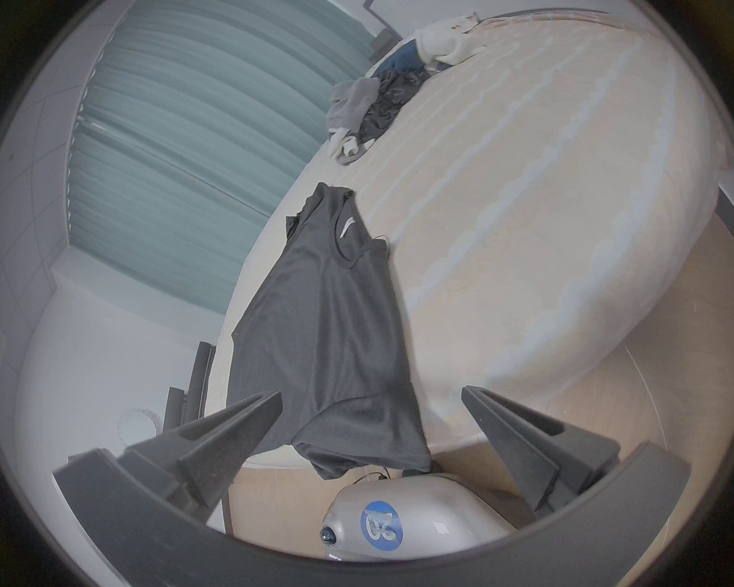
measured depth of the surface at column 432, row 388 - 12.1 cm
measured depth of the surface at column 221, row 389 - 59.6 cm
measured depth of the surface at column 227, row 231 - 163.3 cm
measured depth of the surface at column 249, row 377 - 36.5 cm
